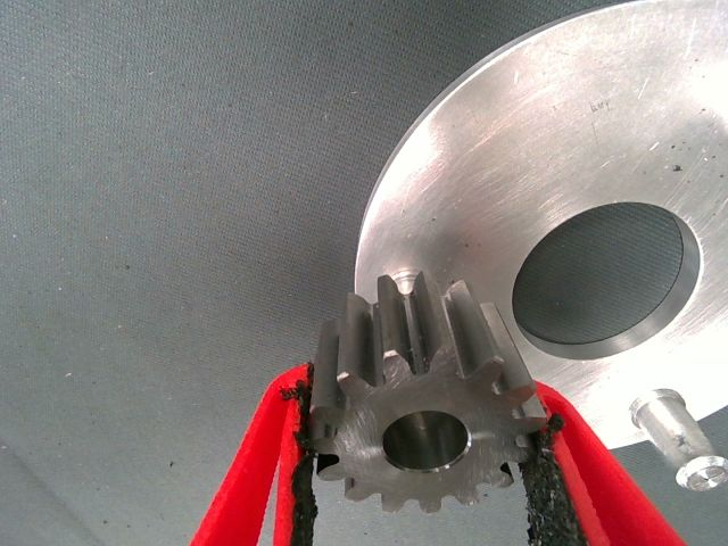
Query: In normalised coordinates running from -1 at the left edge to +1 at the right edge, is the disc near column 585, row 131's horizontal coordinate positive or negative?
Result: positive
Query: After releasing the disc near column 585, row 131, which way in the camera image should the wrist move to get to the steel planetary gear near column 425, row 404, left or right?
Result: left
